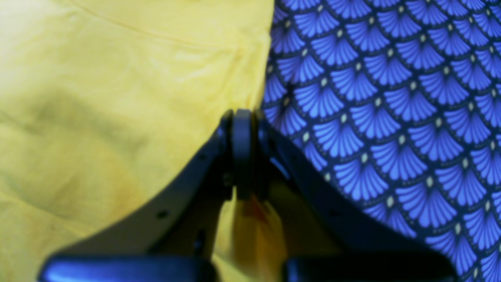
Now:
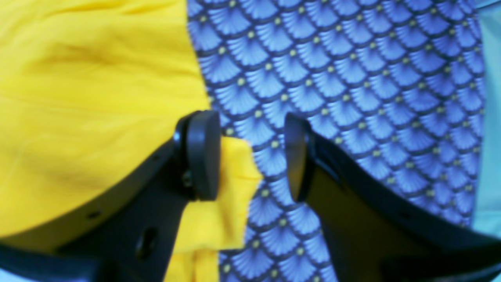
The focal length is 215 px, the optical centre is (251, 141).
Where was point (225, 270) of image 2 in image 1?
out of view
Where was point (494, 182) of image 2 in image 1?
out of view
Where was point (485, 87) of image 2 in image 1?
out of view
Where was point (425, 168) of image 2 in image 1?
out of view
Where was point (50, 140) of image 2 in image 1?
out of view
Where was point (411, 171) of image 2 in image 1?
out of view
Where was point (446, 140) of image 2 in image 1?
out of view
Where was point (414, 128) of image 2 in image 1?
out of view
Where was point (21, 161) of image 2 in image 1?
out of view
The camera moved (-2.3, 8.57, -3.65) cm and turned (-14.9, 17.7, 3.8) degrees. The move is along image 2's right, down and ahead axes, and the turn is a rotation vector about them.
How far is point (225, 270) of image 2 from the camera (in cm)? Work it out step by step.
Match in image 1: out of view, so can't triangulate
Depth by eye: about 15.9 cm
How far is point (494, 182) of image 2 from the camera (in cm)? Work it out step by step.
Match in image 1: out of view, so can't triangulate
Depth by eye: about 23.8 cm
